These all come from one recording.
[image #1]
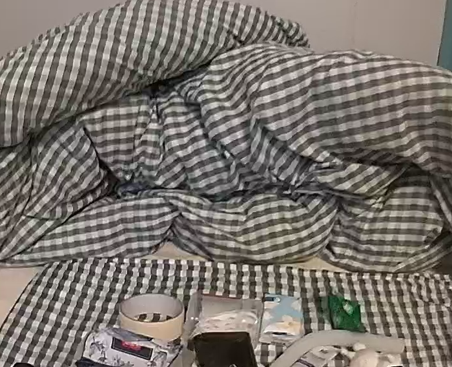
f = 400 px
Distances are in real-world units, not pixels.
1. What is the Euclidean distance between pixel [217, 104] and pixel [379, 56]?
approx. 9.2 in
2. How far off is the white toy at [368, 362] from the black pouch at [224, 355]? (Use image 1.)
approx. 6.7 in
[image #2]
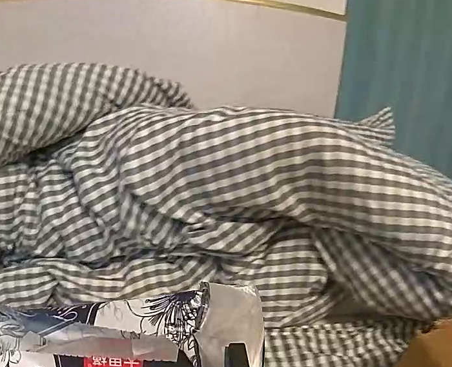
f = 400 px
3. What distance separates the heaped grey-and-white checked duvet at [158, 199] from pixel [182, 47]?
approx. 36.6 in
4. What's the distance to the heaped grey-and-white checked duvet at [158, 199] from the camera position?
approx. 20.5 in
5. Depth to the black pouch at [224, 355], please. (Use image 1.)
approx. 16.0 in
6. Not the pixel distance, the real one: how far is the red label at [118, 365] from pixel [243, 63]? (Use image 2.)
approx. 52.9 in
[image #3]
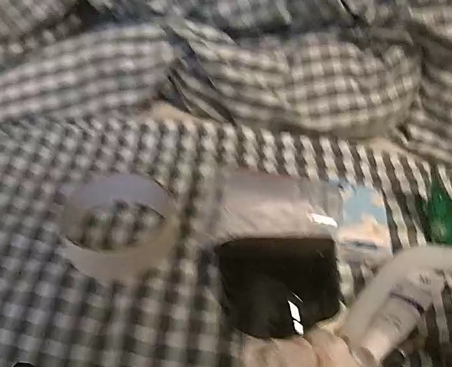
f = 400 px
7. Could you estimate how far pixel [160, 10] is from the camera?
approx. 14.5 in
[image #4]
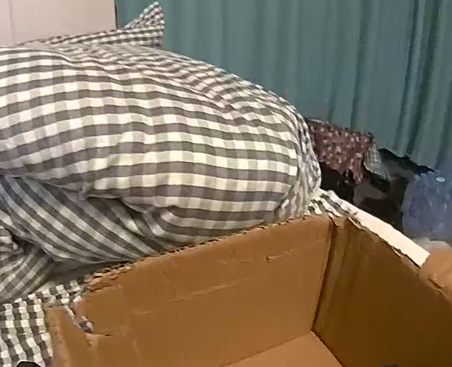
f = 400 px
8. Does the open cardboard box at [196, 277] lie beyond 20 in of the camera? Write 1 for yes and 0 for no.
0
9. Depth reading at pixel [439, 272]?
approx. 10.2 in
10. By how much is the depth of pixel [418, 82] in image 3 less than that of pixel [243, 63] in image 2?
38.6 in
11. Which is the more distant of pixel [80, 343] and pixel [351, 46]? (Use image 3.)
pixel [351, 46]
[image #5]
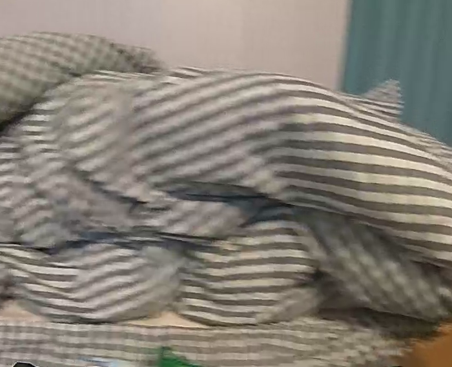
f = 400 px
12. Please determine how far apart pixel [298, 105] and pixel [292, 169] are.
approx. 2.8 in
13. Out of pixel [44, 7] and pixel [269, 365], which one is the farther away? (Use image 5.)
pixel [44, 7]
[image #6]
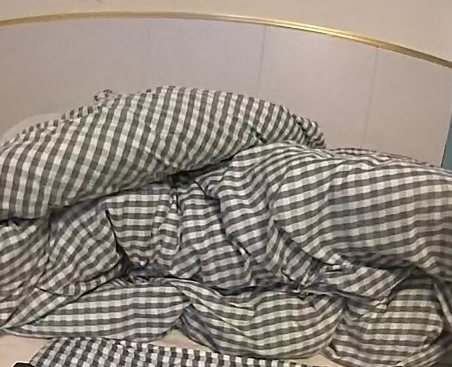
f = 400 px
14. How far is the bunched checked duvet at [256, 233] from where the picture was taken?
approx. 22.0 in
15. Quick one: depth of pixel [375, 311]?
approx. 22.6 in
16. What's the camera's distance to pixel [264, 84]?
approx. 53.3 in
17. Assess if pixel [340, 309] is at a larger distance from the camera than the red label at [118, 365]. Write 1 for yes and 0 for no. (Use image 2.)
1
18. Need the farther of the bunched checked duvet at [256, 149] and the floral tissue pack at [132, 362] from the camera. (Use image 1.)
the bunched checked duvet
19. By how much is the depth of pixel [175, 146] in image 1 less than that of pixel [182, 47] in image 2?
28.6 in
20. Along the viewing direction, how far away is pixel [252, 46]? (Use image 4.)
approx. 65.0 in
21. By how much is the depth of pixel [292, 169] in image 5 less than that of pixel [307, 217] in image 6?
3.9 in
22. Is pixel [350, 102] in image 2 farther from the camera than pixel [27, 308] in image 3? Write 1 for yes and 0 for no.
1
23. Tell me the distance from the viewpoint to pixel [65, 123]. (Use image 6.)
approx. 20.6 in
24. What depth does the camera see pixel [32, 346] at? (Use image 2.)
approx. 4.5 in
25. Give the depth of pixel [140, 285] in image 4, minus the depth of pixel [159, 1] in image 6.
-39.9 in
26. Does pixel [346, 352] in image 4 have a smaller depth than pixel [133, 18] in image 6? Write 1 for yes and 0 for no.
1
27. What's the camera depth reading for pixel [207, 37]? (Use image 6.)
approx. 52.0 in
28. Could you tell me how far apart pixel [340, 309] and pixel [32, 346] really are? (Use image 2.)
approx. 22.6 in
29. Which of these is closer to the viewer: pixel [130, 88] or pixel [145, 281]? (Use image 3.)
pixel [145, 281]
